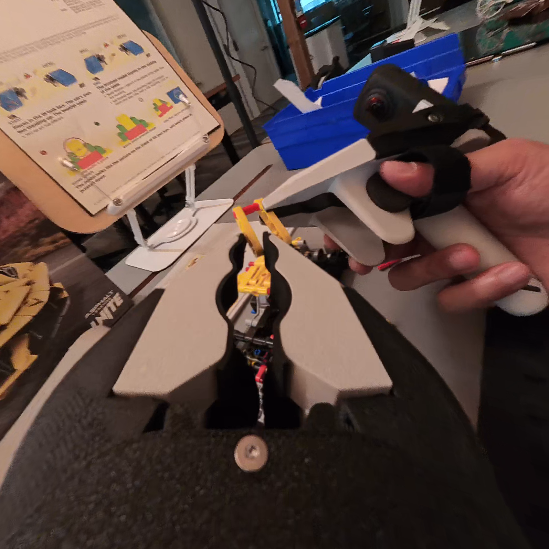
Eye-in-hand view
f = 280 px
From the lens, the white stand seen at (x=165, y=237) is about 55.8 centimetres away.
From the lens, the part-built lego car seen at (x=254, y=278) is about 24.7 centimetres away.
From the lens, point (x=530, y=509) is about 13.2 centimetres away.
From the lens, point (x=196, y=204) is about 64.1 centimetres away.
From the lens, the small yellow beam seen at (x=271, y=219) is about 14.8 centimetres away.
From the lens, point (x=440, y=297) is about 18.5 centimetres away.
